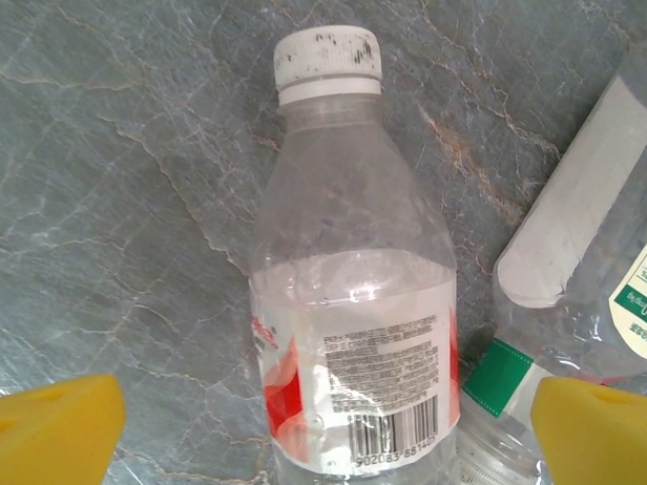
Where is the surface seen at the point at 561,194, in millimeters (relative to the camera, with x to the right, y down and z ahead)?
(114, -23, 198)

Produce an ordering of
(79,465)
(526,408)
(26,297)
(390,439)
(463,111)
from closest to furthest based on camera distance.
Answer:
(79,465) → (390,439) → (26,297) → (526,408) → (463,111)

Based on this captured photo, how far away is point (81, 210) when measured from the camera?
13.7 centimetres

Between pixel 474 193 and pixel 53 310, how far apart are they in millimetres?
173

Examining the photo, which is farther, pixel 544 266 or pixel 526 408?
pixel 544 266

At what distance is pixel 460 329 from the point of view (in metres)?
0.195

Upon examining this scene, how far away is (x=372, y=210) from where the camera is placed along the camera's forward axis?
0.369 feet

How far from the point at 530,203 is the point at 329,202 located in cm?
13.1

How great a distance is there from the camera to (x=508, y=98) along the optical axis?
0.616 ft

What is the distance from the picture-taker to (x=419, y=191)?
4.85 inches

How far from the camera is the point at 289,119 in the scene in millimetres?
123

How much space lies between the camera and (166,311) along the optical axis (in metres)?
0.150

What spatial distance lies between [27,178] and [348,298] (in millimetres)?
109

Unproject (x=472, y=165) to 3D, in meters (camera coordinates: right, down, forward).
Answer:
(0.067, -0.035, 0.186)

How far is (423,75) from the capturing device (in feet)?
0.565

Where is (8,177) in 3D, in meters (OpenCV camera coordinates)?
(-0.099, -0.020, 0.129)

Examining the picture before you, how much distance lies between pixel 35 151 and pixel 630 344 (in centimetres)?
21.1

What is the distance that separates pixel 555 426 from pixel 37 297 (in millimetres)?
154

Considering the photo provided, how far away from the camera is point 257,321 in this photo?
0.123m

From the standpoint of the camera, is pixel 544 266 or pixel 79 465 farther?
pixel 544 266

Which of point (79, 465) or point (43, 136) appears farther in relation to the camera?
point (43, 136)

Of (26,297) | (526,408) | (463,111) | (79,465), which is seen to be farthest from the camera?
(463,111)
